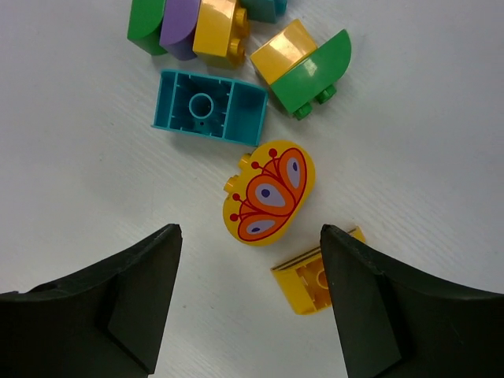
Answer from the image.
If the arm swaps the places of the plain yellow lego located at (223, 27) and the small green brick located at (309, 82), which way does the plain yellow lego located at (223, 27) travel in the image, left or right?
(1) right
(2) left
(1)

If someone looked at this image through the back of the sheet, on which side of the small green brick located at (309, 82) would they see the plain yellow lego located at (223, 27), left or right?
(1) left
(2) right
(2)

